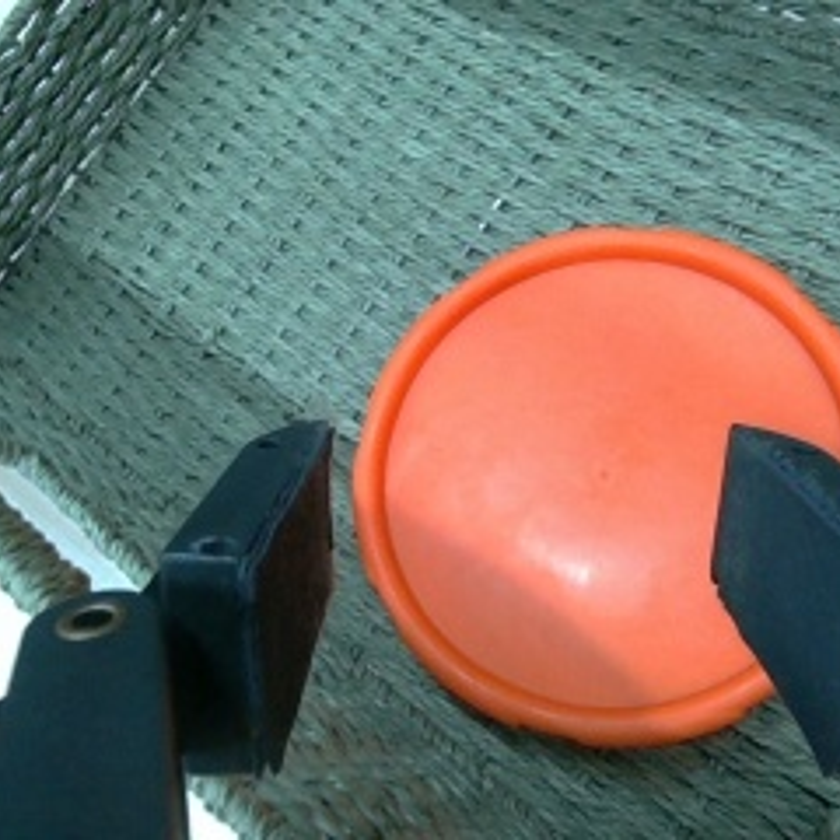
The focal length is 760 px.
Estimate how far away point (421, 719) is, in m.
0.232
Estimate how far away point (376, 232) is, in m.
0.288
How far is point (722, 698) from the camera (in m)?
0.191
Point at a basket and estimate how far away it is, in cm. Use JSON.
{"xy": [99, 250], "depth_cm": 33.0}
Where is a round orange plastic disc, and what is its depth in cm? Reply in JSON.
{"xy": [628, 341], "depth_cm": 22.6}
